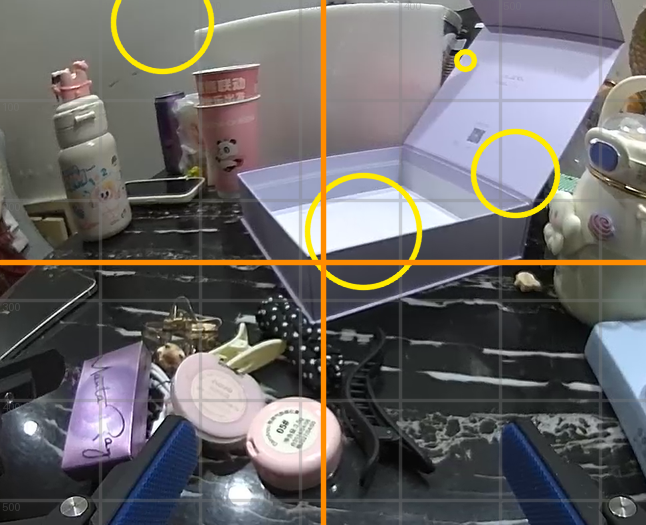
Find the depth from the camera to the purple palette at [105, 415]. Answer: 19.9 centimetres
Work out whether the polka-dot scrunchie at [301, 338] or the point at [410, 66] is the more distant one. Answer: The point at [410, 66]
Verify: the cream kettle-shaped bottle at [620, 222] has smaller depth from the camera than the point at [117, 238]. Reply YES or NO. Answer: YES
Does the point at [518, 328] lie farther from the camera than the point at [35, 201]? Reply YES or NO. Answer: NO
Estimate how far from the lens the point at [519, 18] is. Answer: 40.8 centimetres
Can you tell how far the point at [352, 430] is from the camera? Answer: 21.2 centimetres
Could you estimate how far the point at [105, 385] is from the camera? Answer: 22.0 centimetres
